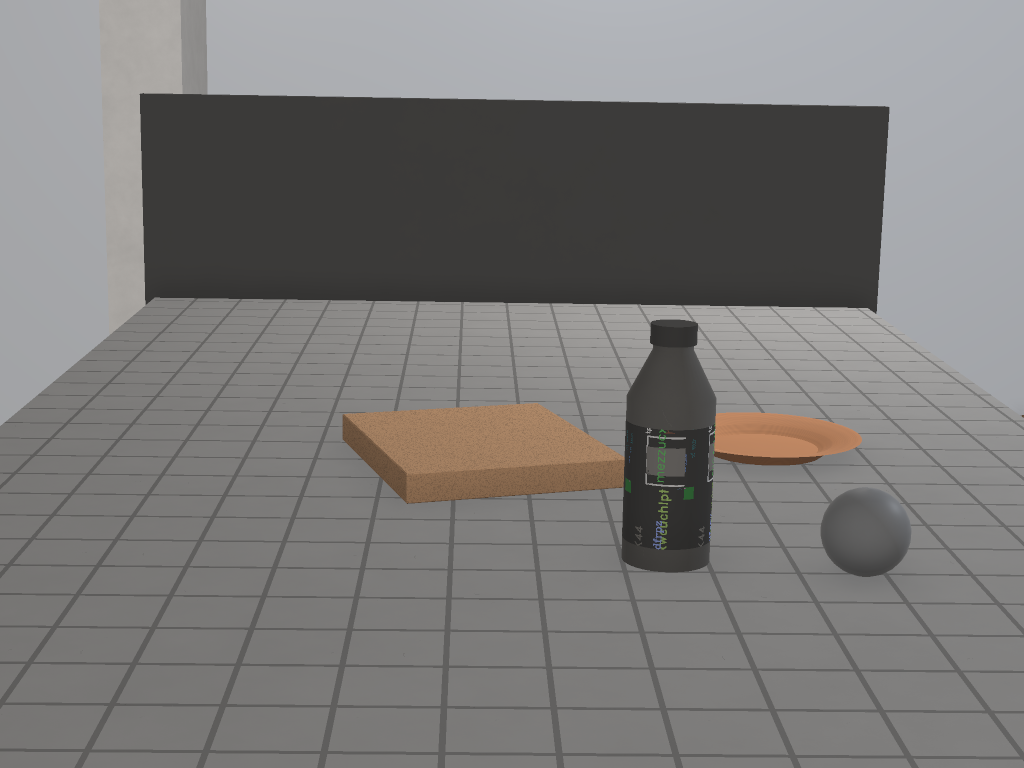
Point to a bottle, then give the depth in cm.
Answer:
(669,455), 105.9 cm

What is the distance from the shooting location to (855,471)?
1.334 m

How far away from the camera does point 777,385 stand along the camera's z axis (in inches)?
65.25

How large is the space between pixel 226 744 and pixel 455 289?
4.452ft

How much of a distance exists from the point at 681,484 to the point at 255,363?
0.757m

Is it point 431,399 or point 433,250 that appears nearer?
point 431,399

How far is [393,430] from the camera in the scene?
4.408 ft

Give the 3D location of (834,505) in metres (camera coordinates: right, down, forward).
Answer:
(0.204, 0.077, 1.064)

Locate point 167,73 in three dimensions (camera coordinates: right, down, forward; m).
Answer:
(-0.820, -0.739, 4.006)

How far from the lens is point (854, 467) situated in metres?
1.346

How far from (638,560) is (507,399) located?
508 millimetres

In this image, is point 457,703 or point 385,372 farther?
point 385,372

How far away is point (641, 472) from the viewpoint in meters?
1.069

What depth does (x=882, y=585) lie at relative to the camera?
1057mm

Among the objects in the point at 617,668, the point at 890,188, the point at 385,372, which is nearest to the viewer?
the point at 617,668

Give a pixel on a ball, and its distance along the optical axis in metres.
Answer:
(865, 532), 1.044 metres

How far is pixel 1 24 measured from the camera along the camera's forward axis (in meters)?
4.323

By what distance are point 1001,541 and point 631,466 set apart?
0.908 ft

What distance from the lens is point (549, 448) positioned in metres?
1.295
